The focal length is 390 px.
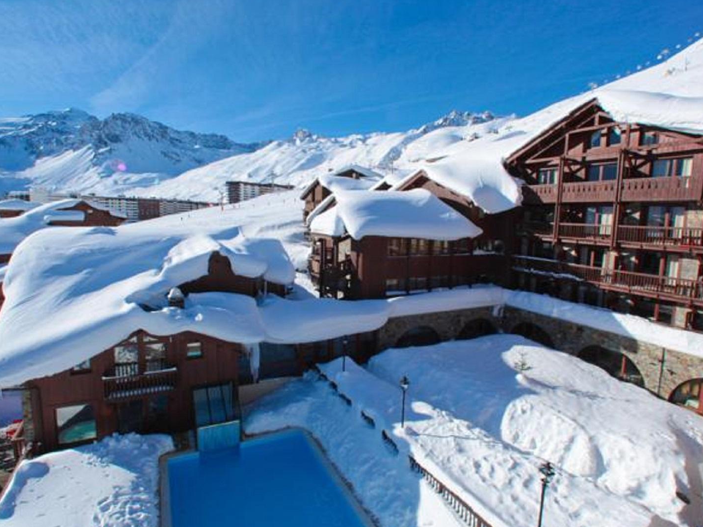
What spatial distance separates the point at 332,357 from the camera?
18.8 metres

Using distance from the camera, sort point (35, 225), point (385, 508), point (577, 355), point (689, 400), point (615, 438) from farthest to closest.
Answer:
1. point (35, 225)
2. point (577, 355)
3. point (689, 400)
4. point (615, 438)
5. point (385, 508)

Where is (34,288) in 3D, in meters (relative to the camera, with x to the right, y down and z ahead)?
(-10.85, 0.87, 13.21)

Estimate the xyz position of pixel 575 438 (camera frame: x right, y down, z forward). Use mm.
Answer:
(7152, 5621, 12638)

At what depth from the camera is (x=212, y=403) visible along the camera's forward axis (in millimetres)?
13998

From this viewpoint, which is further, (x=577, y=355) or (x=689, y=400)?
(x=577, y=355)

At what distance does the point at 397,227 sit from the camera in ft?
63.8

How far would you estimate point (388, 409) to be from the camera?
45.0ft

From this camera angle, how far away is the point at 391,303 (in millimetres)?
19346

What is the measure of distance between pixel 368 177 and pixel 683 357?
3208 centimetres

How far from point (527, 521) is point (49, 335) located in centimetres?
1385

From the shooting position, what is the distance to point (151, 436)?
524 inches

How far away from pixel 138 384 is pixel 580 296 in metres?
21.2

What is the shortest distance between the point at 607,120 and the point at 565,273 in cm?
813

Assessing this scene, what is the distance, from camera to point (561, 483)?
10678mm

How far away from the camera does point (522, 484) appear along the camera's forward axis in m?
10.4

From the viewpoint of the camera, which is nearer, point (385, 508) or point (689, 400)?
point (385, 508)

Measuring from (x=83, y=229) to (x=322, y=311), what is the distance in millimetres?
11510

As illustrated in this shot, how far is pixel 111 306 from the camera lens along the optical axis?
1251 cm

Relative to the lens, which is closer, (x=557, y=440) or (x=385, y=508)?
(x=385, y=508)

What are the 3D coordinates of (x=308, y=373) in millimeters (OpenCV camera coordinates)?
(-1966, 4991, 17741)

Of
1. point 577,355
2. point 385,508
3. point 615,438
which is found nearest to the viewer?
point 385,508

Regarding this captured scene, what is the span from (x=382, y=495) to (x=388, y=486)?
0.95 feet
